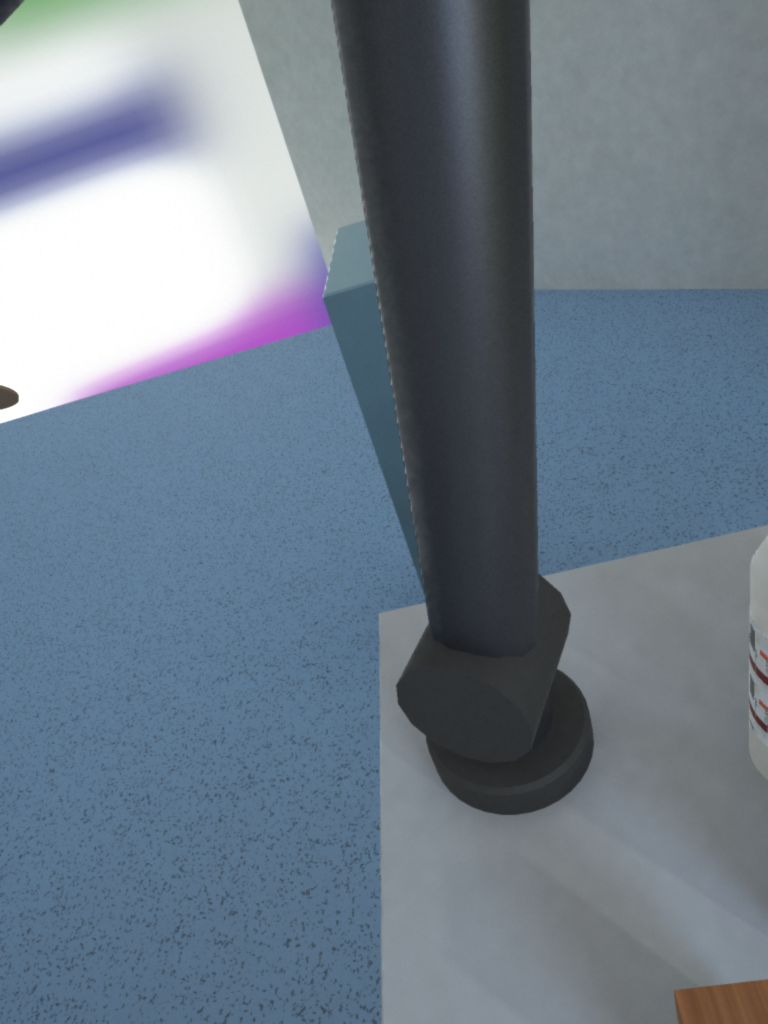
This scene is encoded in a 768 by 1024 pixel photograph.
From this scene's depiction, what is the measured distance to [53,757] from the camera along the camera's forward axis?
206.6 centimetres

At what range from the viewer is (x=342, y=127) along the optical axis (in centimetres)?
444.4

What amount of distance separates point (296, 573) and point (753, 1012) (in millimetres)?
2189

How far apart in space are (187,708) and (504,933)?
5.763 feet

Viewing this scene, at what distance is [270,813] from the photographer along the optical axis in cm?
168.7

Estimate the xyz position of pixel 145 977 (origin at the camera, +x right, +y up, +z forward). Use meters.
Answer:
(-0.504, -0.983, 1.448)

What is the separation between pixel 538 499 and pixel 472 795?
195.1cm

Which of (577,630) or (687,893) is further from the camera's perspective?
(577,630)

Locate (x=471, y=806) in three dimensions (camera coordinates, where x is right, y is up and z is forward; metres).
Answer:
(0.071, -0.239, 0.558)

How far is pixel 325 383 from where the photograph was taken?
3.89 meters

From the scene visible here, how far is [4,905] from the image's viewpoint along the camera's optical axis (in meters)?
1.69

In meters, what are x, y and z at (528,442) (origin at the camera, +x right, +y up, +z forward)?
(0.083, 0.040, 0.392)

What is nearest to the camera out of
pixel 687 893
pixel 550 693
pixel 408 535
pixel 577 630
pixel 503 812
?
pixel 687 893

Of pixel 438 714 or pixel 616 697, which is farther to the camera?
pixel 616 697

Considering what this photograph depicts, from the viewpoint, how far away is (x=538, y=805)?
537 mm

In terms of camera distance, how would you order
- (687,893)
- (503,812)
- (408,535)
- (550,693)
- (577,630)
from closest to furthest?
(687,893) → (503,812) → (550,693) → (577,630) → (408,535)

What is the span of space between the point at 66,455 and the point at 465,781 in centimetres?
415.8

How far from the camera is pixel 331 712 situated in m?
1.90

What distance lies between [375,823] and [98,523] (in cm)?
225.7

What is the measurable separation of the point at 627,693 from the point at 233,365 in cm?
437.1

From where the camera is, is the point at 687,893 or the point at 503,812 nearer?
the point at 687,893

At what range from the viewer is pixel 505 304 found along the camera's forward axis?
331 mm

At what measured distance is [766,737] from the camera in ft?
1.60
